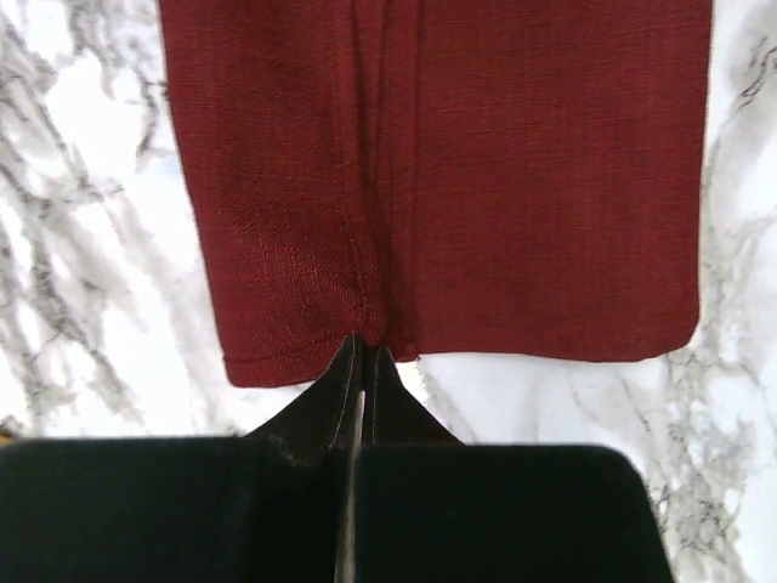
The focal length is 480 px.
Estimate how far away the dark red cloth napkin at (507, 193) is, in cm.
17.2
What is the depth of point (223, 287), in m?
0.177
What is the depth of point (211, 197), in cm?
16.8
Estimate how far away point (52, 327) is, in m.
0.201
